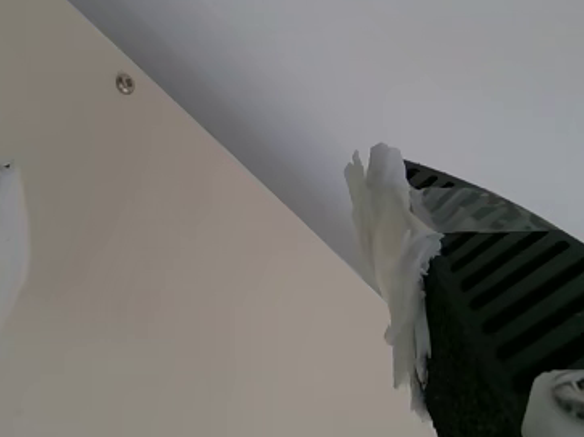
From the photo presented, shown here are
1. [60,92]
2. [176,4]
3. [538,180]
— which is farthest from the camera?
[538,180]

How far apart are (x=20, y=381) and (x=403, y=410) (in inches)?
13.39

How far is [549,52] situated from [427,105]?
0.084 metres

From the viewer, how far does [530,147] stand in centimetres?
45.0

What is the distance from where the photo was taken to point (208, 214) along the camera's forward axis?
0.413 m

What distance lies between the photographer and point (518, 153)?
0.456m

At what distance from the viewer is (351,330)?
1.674ft

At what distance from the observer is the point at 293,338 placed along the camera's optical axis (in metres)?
0.458

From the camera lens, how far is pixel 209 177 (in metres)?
0.419

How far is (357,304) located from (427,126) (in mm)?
158

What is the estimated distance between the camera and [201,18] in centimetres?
41.1

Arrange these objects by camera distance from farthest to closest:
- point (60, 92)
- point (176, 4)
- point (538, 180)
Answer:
point (538, 180)
point (176, 4)
point (60, 92)

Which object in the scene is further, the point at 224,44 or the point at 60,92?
the point at 224,44

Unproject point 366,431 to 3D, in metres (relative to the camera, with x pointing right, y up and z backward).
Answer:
(0.056, -0.164, -0.504)

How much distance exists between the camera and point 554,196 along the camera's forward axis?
19.04 inches

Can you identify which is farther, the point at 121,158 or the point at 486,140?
the point at 486,140

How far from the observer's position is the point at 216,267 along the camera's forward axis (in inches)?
16.19

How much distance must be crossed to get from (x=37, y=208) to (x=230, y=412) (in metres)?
0.178

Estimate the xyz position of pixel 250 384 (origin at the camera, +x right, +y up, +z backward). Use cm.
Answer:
(-2.8, -10.8, -41.9)

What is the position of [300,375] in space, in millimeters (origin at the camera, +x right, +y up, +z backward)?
(5, -110, -457)

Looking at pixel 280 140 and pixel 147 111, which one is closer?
pixel 147 111

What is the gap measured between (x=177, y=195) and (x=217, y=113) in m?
0.097
